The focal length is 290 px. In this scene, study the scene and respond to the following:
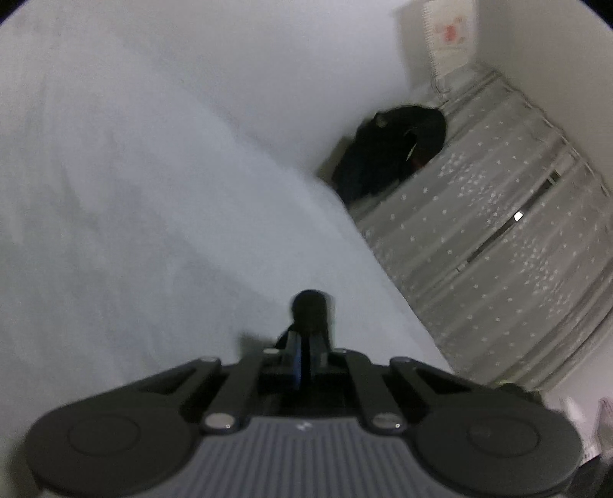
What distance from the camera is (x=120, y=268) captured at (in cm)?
14.0

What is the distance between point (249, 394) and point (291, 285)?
252 mm

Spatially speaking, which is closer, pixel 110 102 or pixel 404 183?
pixel 110 102

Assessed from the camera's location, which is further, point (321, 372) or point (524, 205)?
point (524, 205)

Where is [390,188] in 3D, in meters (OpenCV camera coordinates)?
(0.700, -0.667, 2.184)

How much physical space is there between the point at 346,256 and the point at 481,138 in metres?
2.10

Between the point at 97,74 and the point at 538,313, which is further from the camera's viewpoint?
the point at 538,313

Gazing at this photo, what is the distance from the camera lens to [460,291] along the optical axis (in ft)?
6.29

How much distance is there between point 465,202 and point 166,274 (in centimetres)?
227.9

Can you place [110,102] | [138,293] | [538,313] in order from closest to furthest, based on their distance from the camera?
[138,293] < [110,102] < [538,313]

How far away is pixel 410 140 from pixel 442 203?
0.55 metres

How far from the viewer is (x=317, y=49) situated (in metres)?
1.25

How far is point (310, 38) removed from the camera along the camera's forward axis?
1160mm

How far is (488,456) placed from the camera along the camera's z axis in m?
0.04

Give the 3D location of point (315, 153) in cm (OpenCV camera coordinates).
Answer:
(8.5, -88.3, 204.5)

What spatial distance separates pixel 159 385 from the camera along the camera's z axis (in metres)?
0.08

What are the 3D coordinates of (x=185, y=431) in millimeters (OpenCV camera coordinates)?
(-28, 37, 55)

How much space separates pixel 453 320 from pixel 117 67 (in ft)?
7.42

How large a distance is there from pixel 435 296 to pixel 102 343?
2.18 m

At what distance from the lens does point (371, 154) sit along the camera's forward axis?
1.94 metres

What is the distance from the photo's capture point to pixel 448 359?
6.229 ft

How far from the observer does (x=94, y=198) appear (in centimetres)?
15.0

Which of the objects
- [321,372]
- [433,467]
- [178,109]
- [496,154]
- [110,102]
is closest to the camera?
[433,467]
